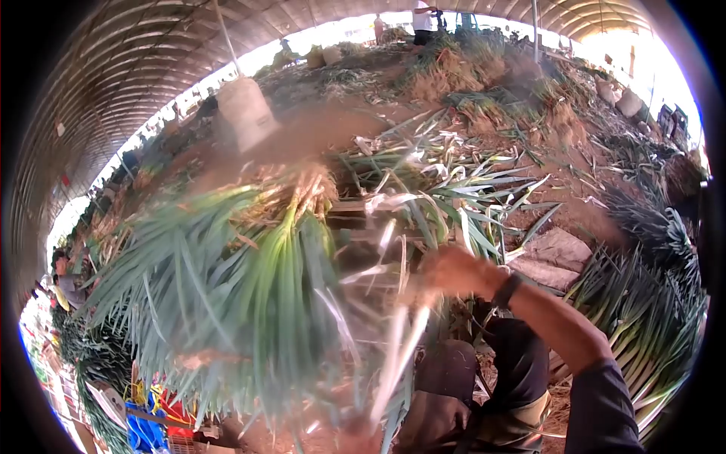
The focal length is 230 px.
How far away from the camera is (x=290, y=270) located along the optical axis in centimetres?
56.3

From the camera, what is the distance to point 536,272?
79.3 centimetres

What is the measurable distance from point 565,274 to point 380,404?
0.933 metres

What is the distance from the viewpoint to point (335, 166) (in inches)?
57.02

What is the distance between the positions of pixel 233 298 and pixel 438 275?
43.8 cm

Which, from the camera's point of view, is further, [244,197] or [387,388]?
[244,197]

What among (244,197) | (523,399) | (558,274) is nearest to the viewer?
(523,399)

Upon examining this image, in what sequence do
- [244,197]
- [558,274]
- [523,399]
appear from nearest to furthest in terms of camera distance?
1. [523,399]
2. [244,197]
3. [558,274]

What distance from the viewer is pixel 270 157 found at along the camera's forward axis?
1815 millimetres

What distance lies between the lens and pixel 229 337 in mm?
418

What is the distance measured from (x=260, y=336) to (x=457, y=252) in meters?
0.461

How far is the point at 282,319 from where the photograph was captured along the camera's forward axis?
51.3 centimetres

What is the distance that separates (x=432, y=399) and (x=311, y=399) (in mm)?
345

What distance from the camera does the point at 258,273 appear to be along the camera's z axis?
0.489 meters

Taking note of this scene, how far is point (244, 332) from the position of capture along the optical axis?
44.3 cm

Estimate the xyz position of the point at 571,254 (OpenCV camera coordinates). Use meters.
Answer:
(0.963, 0.082, 0.753)

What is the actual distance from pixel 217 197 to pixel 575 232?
5.015ft

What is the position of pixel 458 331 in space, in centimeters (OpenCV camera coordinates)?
(24.3, 24.3, 52.7)

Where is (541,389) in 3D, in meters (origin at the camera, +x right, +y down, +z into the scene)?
(0.370, 0.316, 0.294)

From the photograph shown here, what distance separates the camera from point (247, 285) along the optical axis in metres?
0.472

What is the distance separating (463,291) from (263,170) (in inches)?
35.11

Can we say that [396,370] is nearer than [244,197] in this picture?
Yes
